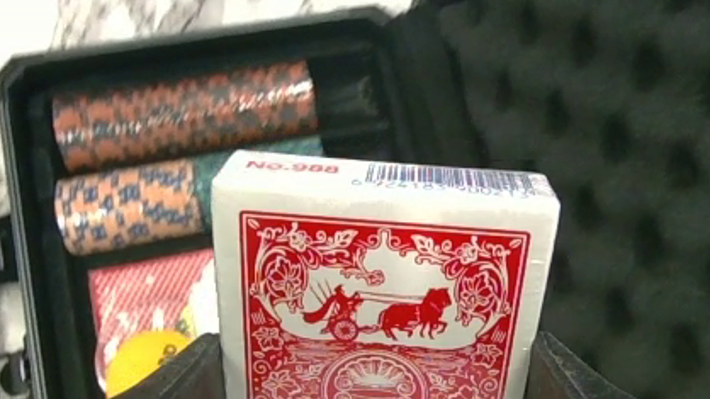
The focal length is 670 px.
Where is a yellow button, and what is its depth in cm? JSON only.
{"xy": [141, 354], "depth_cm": 32.3}
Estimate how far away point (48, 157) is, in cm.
34.0
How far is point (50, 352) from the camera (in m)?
0.315
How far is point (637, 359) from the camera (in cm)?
30.7
